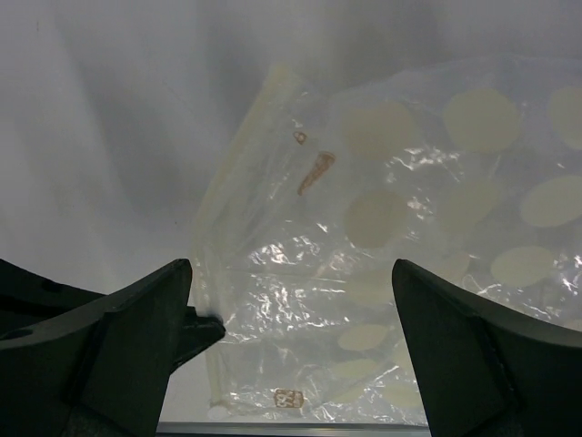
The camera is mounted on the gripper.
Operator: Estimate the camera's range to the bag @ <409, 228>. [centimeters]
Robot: 25.6
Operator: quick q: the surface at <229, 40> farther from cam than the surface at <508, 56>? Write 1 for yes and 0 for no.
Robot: 1
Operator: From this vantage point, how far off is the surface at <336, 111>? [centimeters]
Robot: 23.8
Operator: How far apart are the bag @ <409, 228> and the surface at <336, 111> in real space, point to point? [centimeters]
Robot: 9.8
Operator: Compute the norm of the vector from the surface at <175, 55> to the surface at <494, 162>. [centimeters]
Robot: 22.9
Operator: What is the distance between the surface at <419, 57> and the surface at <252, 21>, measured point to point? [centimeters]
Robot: 11.1
